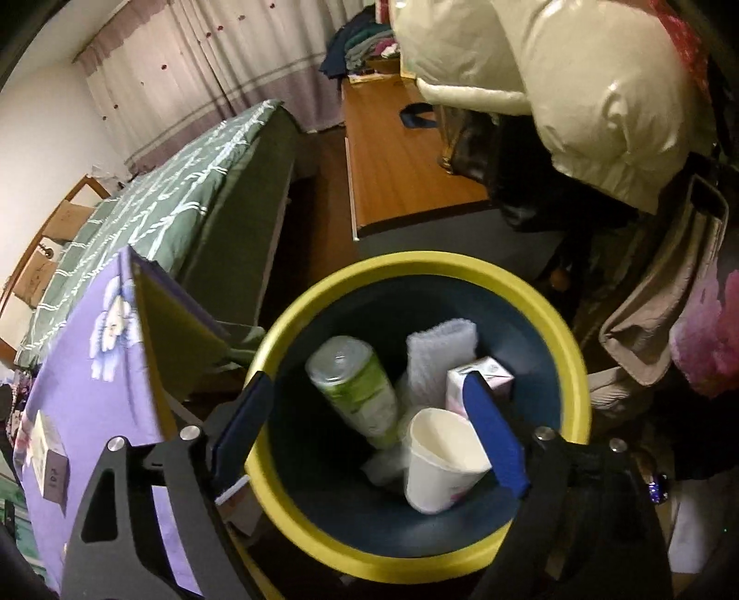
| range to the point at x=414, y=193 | 47.0 cm |
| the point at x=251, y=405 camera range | 8.9 cm |
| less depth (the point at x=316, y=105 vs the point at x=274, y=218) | The point at x=274, y=218 |
